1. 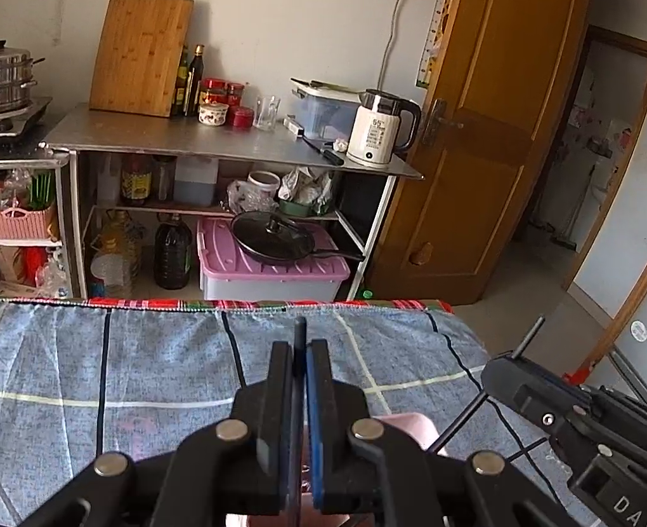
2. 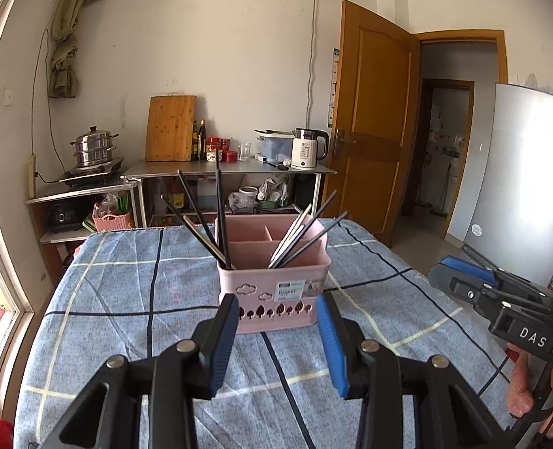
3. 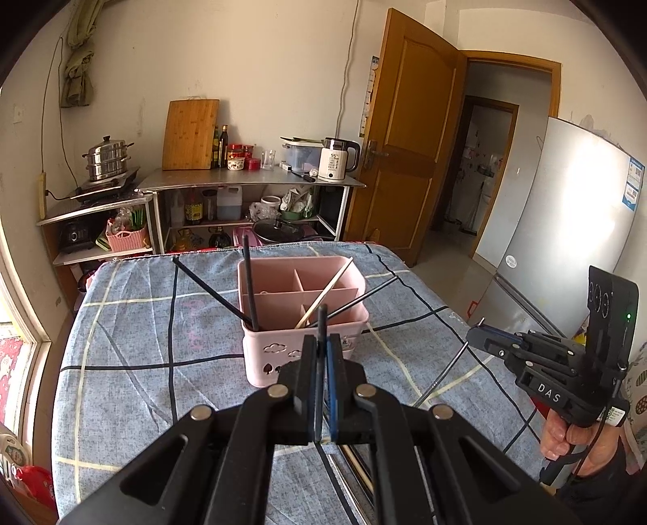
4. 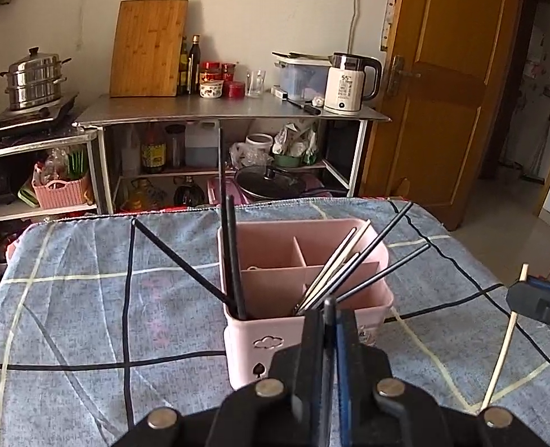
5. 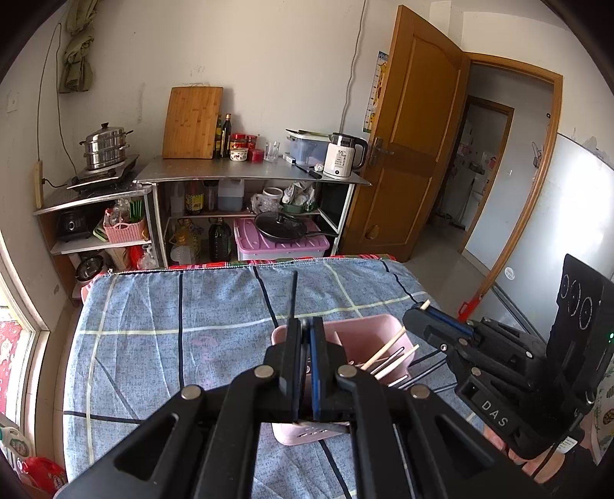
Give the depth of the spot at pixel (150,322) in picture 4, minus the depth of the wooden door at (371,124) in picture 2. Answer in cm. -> -112cm.
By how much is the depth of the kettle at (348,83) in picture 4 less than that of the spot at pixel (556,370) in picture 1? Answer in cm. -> 57cm.
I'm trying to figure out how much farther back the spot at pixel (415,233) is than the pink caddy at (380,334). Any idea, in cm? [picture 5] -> 158cm.
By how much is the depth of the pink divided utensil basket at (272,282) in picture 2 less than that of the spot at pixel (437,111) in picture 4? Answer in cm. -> 120cm.
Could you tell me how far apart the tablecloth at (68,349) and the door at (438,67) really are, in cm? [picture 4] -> 168cm.
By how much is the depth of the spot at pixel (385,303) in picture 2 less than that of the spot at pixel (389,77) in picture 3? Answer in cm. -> 68cm.
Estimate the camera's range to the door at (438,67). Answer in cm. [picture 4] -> 137cm.
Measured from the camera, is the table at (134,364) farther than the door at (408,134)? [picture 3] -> No.
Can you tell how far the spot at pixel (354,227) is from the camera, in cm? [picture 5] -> 156cm.
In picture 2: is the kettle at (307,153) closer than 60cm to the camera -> No.
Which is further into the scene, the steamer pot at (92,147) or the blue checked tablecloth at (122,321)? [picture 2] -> The steamer pot.
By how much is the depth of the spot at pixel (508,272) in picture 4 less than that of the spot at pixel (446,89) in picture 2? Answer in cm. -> 69cm.
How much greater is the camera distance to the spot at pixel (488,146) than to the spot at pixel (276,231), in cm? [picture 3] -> 128cm.
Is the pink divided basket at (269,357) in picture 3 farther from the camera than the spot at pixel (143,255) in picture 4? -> No.
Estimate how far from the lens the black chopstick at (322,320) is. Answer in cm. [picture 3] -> 14cm.
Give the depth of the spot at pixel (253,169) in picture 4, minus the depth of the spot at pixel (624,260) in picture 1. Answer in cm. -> -69cm.
